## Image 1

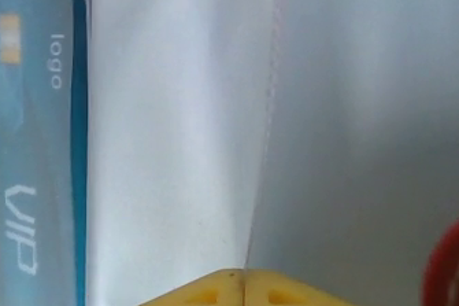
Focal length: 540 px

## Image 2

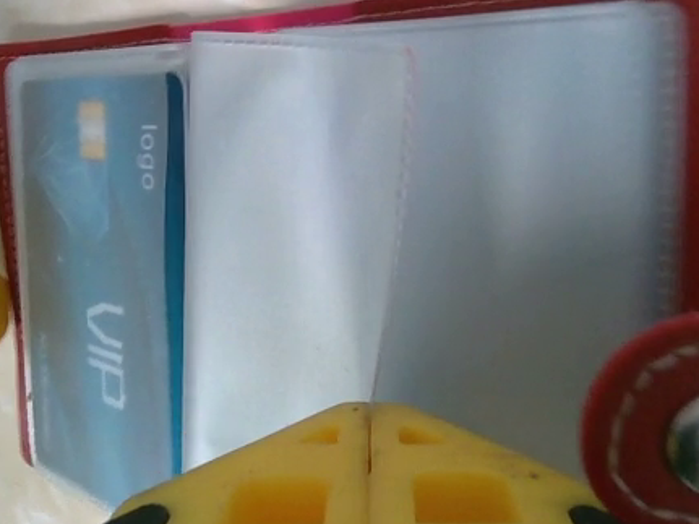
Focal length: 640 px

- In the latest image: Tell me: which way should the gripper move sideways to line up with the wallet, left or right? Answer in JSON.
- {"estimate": "right"}
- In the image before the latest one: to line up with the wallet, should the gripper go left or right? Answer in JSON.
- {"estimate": "right"}
